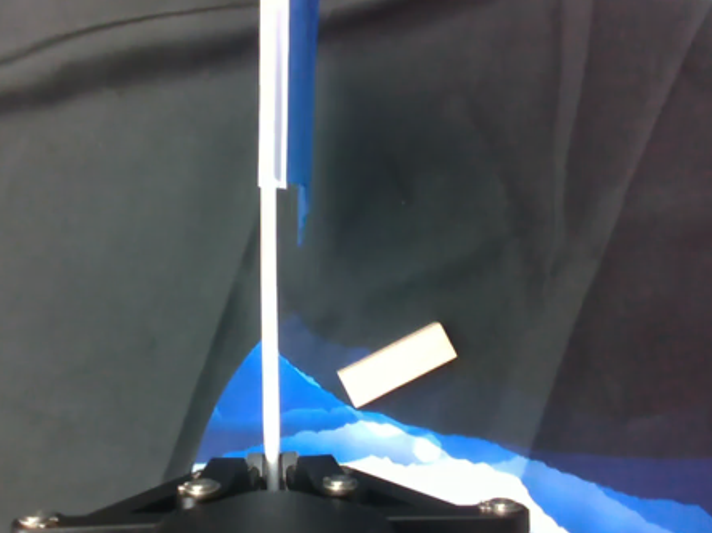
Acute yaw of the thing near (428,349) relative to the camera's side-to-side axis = 27°
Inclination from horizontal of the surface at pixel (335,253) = 0°
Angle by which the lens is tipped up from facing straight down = 7°
